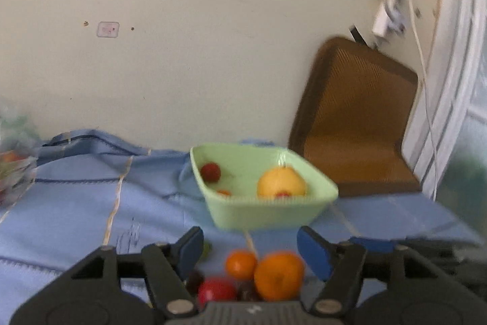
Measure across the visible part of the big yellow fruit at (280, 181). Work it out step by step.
Real size ~ 5.8 cm
Opposite edges: (258, 183), (304, 180)
Size in pixels = sqrt((304 - 258)**2 + (183 - 180)**2) = 46 px
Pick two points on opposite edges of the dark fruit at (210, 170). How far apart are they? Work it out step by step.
Real size ~ 3.0 cm
Opposite edges: (207, 163), (215, 182)
Size in pixels = sqrt((215 - 207)**2 + (182 - 163)**2) = 21 px
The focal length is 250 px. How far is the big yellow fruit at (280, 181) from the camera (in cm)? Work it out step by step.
Depth = focal length * real size / size in pixels = 250 * 5.8 / 46 = 31.5 cm
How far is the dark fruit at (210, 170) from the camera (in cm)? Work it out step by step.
Depth = focal length * real size / size in pixels = 250 * 3.0 / 21 = 35.7 cm
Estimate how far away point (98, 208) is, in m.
0.255
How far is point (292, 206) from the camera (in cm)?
27.0
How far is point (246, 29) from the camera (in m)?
0.356
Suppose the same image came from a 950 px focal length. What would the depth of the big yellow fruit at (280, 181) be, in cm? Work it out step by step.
Depth = focal length * real size / size in pixels = 950 * 5.8 / 46 = 119.8 cm
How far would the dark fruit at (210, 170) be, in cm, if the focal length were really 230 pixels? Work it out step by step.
Depth = focal length * real size / size in pixels = 230 * 3.0 / 21 = 32.9 cm
